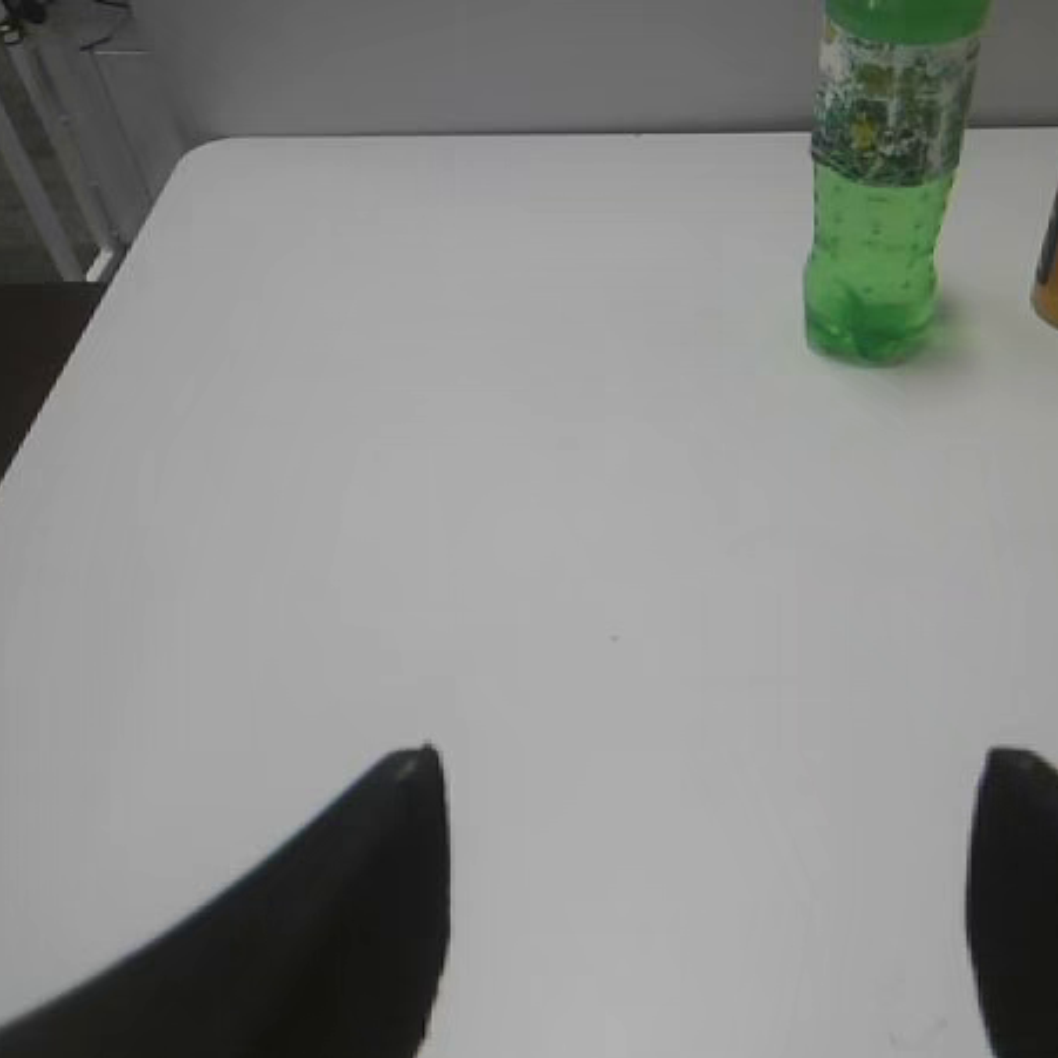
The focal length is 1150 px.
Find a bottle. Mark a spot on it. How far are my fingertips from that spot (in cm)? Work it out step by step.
Where the fingertips would meet: at (708, 841), depth ≈ 12.0 cm
Bottle: at (897, 57), depth ≈ 44.2 cm
Forward = object depth − fingertip depth = 44.2 − 12.0 = 32.2 cm
Right of the fingertips ≈ 7.8 cm
Down from the fingertips ≈ -21.3 cm
Total distance = √(forward² + right² + down²) = √(32.2² + 7.8² + (-21.3)²) = 39.4 cm
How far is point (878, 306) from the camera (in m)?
0.522
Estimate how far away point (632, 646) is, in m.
0.433
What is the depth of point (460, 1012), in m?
0.344
